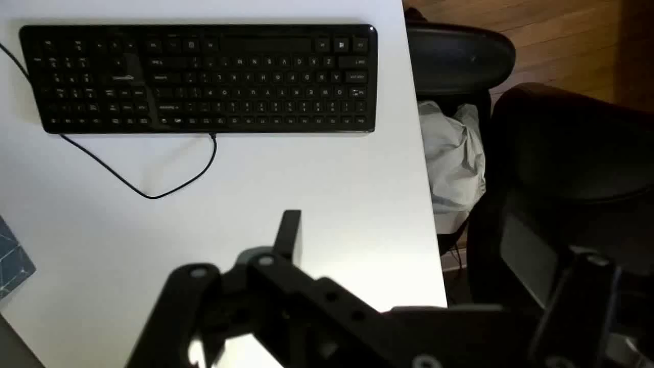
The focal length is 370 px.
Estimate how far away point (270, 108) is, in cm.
50.0
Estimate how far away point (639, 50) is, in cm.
119.6
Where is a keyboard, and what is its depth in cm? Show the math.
Location: (125, 78)
Edges: (31, 79), (376, 77)
Size in pixels = sqrt((376 - 31)^2 + (79 - 77)^2) = 345 px
Physical size: about 44.7 cm
Depth = focal length * physical size / size in pixels = 370 * 44.7 / 345 = 47.9 cm
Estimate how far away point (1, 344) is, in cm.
64.8
